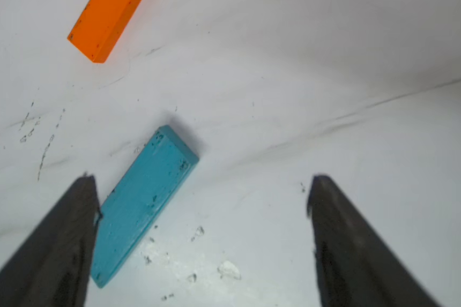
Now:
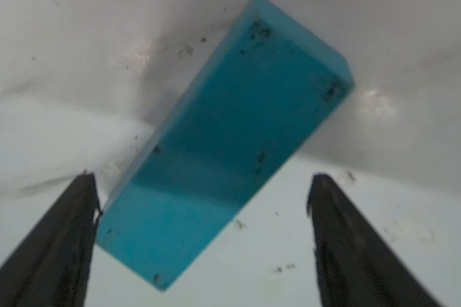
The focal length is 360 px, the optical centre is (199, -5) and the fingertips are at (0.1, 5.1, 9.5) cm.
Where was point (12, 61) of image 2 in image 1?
[62, 147]
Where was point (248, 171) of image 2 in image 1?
[148, 206]
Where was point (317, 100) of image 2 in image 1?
[177, 169]
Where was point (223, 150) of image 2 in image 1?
[138, 190]
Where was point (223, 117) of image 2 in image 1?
[140, 173]
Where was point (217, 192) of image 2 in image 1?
[135, 215]
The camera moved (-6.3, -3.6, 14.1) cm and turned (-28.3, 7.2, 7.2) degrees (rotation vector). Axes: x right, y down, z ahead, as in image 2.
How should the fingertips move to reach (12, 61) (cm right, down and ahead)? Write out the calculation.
Same point in image 1: (62, 147)
Lens distortion: small, but non-square pixels can throw off triangulation
Estimated depth ≈ 11.7 cm
Right of the camera = (x - centre x) · depth / focal length = (12 - 199) · 11.7 / 360 = -6.1 cm
Down from the camera = (y - centre y) · depth / focal length = (61 - (-5)) · 11.7 / 360 = 2.1 cm
Offset = (right, down, depth) - fingertips = (-6.1, 2.1, 11.7) - (0.1, 5.1, 9.5) = (-6.2, -3.0, 2.2) cm
Would the fingertips close on that exact spot? no
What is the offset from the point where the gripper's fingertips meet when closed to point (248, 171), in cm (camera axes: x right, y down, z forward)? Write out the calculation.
Same point in image 1: (148, 206)
Lens distortion: small, but non-square pixels can throw off triangulation
Estimated depth ≈ 9.4 cm
Right of the camera ≈ 1.3 cm
Down from the camera ≈ 4.3 cm
Offset = (right, down, depth) - fingertips = (1.3, 4.3, 9.4) - (0.1, 5.1, 9.5) = (1.2, -0.8, -0.1) cm
Would the fingertips close on that exact spot? yes
